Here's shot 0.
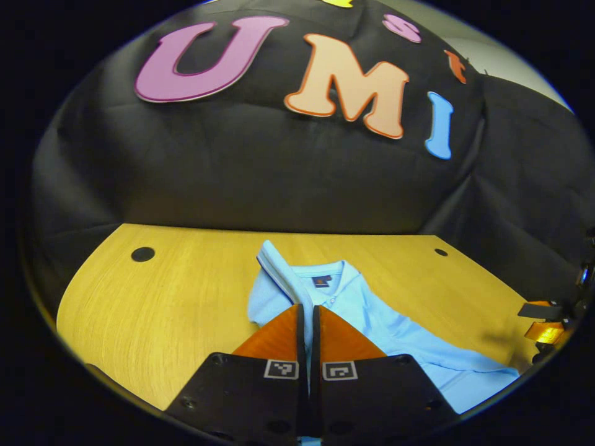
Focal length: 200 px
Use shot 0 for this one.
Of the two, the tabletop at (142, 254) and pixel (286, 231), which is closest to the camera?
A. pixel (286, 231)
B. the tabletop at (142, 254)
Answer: B
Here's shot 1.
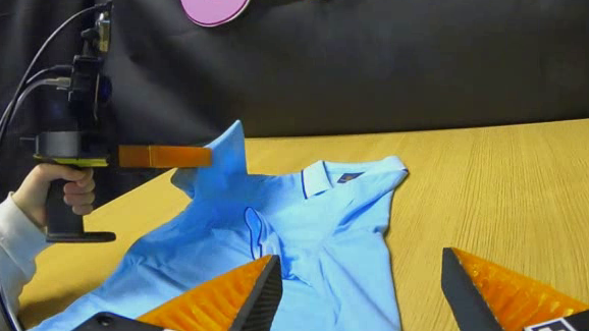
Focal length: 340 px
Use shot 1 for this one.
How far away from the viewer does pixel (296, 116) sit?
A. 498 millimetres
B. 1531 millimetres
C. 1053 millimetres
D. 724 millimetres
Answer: D
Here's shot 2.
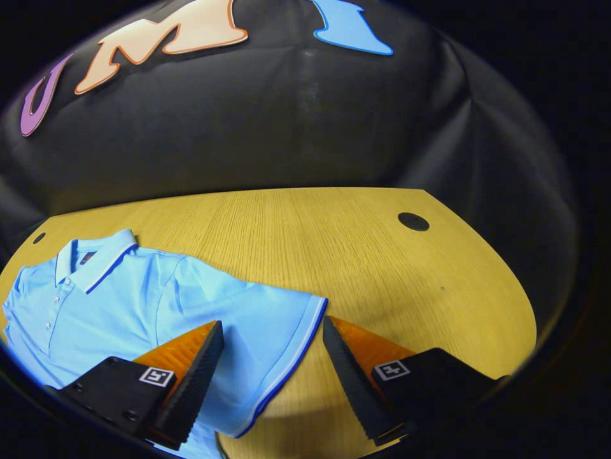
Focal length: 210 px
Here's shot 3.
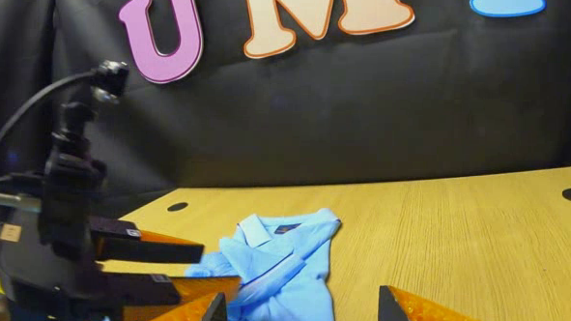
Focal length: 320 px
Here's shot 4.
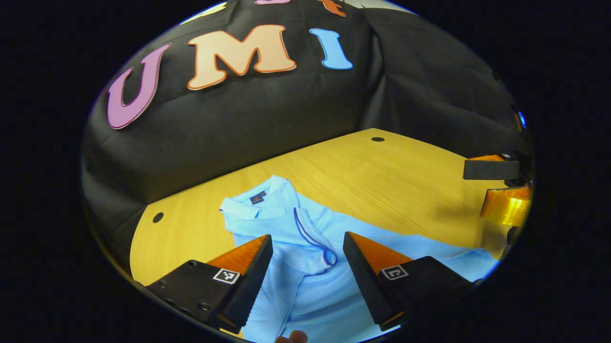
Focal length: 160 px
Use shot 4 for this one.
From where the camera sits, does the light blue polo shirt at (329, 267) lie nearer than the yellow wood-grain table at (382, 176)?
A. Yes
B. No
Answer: A
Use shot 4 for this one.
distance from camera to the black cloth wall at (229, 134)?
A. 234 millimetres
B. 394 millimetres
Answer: B
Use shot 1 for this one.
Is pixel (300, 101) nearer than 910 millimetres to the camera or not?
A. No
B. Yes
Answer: B
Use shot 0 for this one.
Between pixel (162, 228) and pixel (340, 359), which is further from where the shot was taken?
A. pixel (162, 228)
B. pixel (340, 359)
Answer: A
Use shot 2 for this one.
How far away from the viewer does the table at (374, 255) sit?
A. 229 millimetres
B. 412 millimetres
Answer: A
